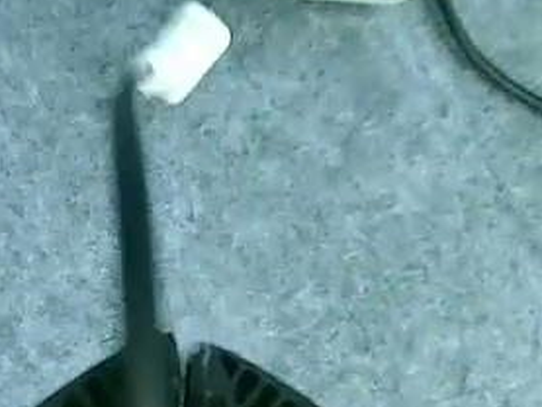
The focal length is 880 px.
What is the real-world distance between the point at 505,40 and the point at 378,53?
35 millimetres

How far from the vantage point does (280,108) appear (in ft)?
0.768

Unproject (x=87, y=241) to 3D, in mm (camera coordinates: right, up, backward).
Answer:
(-49, -10, -235)

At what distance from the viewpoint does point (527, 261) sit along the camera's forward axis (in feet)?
0.830

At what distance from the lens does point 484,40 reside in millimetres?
239

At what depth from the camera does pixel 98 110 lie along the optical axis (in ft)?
0.750

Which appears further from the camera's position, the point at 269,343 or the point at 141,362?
the point at 269,343

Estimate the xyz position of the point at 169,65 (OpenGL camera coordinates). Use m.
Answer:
(-0.025, 0.034, -0.219)

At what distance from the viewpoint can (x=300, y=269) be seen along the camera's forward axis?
24.4 centimetres

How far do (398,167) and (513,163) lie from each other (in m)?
0.033

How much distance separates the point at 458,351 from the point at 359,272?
39mm

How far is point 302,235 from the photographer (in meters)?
0.242

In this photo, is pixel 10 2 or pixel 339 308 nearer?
pixel 10 2

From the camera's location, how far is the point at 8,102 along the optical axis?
8.90 inches

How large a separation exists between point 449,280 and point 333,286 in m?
0.033

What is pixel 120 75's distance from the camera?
0.228 metres

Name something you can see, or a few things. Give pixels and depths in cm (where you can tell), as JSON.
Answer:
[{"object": "black cable", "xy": [132, 182]}, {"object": "small plug", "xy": [184, 51], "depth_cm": 21.7}]

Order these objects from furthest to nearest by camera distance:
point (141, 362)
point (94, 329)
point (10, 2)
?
point (94, 329), point (10, 2), point (141, 362)
